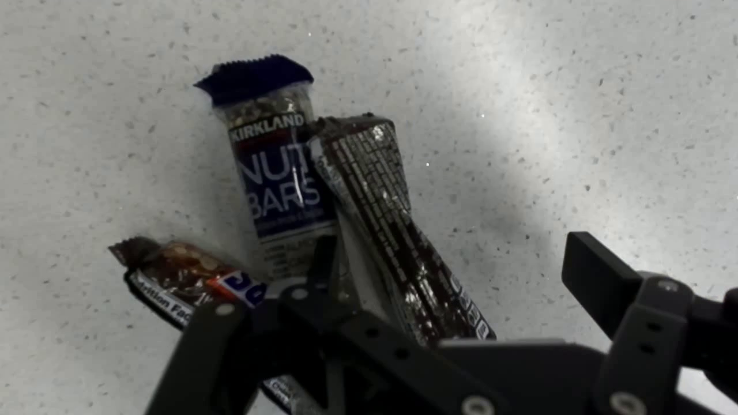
Q: Could you estimate how far the spot at x=589, y=206 is from the camera?
A: Approximately 0.178 m
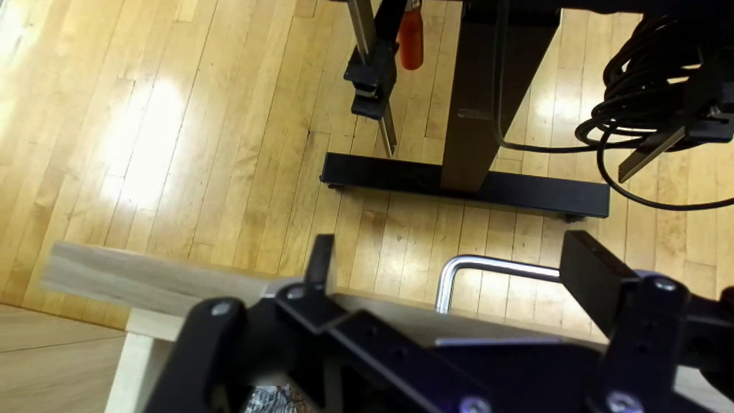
Q: Could you estimate how far the spot at x=442, y=396 is from the camera?
A: Approximately 0.070 m
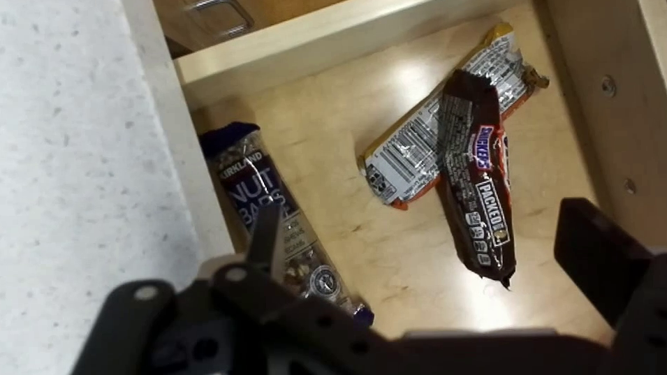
Q: Could you estimate how far the orange-and-silver wrapped bar located at x=407, y=151 is from the camera?
A: Approximately 0.299 m
